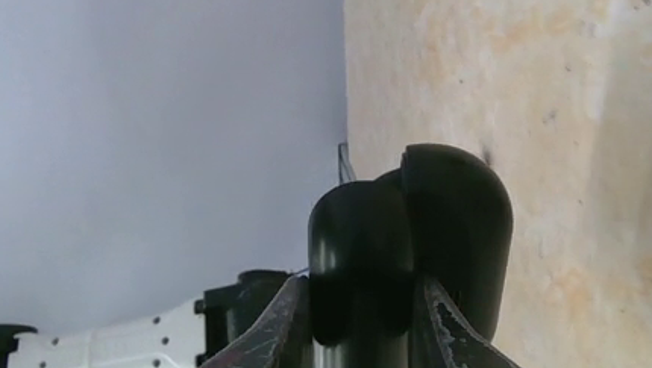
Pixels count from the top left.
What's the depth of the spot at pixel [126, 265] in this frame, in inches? 34.6 in, roughly.
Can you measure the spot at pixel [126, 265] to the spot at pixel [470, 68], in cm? Somewhere around 67.9 cm.
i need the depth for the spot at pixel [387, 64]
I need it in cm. Close to 50.6 cm.
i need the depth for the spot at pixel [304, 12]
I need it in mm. I'd estimate 765 mm.
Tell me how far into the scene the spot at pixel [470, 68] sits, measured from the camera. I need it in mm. It's about 306 mm away.
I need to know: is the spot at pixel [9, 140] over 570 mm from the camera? Yes.
